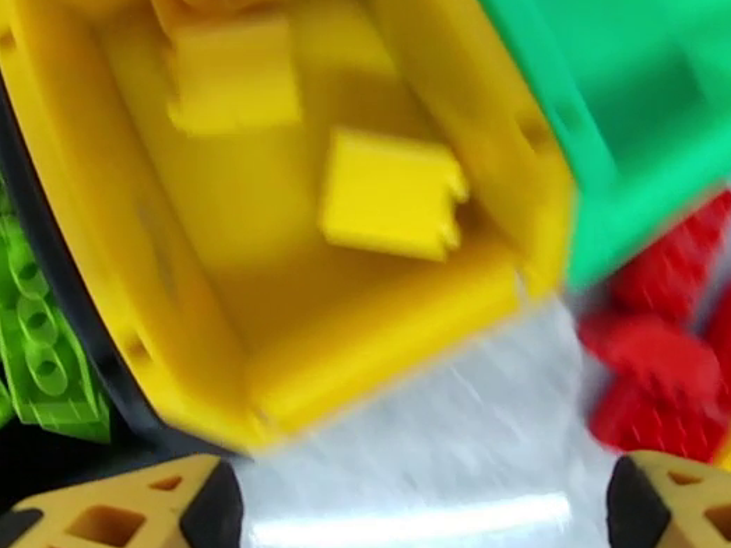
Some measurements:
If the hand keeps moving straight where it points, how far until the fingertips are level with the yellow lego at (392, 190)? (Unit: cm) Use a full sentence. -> In the gripper's forward direction, the gap from the tips to the yellow lego at (392, 190) measures 10.5 centimeters.
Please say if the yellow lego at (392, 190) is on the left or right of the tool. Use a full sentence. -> In the photo, the yellow lego at (392, 190) is found to the left of the gripper.
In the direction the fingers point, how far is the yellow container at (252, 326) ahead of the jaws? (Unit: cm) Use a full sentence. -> The remaining forward travel before the fingers are even with the yellow container at (252, 326) is 10.4 centimeters.
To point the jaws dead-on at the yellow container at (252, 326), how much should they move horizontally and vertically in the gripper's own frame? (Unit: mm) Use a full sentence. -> The alignment correction needed for the yellow container at (252, 326) in the tool frame is 66 millimeters left and 53 millimeters down.
